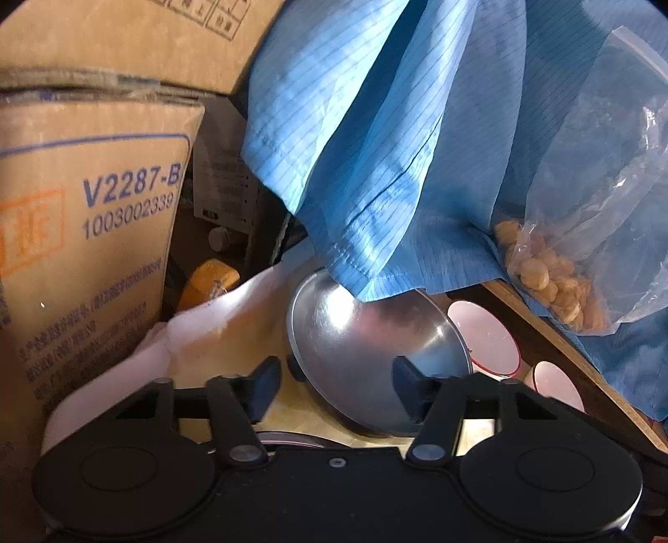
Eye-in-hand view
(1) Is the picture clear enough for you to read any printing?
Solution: Yes, it is clear enough to read larger printing such as "V2287-B" on a box, though the smaller text is hard to make out.
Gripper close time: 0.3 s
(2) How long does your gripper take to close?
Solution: The gripper close time is 0.3 s.
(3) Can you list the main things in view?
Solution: I can see cardboard boxes, a blue cloth, a clear bag of tan rounded items, a shiny metal bowl-like object, white red-rimmed items and black gripper jaws.
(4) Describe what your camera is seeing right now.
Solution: A shiny metal bowl-like object sits in a cluttered space just beyond a pair of black gripper jaws. Blue cloth with thin lines hangs over the upper right, with a clear plastic bag of small tan, rounded items lying against it. Cardboard boxes are stacked on the left, and white items with red rims are on the right.
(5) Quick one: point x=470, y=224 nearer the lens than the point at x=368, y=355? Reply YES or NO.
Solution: NO
